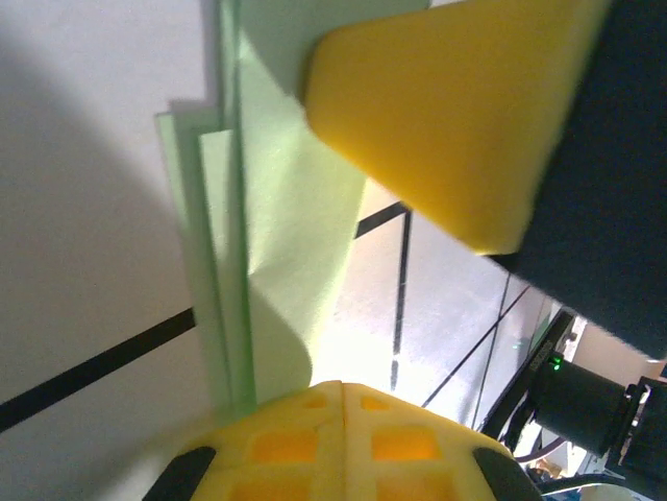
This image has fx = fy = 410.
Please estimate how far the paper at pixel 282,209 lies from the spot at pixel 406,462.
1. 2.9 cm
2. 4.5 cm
2
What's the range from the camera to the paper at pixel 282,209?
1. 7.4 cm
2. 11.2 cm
1
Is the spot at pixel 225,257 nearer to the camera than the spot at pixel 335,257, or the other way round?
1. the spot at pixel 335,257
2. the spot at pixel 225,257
2
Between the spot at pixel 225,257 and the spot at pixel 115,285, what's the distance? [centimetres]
1.8 cm
